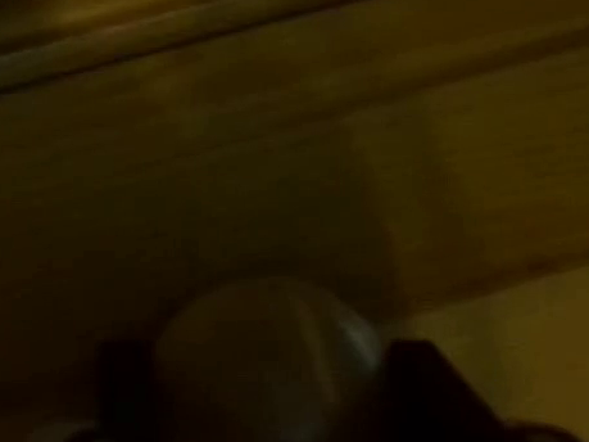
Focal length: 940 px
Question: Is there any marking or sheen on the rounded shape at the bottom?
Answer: Yes, it has a faint pale streak and a soft glossy highlight on its right side.

Question: Give the depth of pixel (x=19, y=199) relative to the camera. (in centimeters)
Answer: 18.1

Question: Estimate the true distance between pixel (x=110, y=150) and the point at (x=268, y=353). (in centimeters)
Answer: 5.6

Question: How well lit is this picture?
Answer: Very dimly lit

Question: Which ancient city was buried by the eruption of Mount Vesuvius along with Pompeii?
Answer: Herculaneum

Question: Distance of the point at (x=268, y=353) from the lens (centimeters)?
Answer: 16.1

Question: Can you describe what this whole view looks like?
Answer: It is a dark, blurry close-up of a brownish-yellow surface crossed by slanting edges or grooves. A rounded, slightly shiny shape sits at the bottom centre, with dark forms on either side that are probably the gripper.

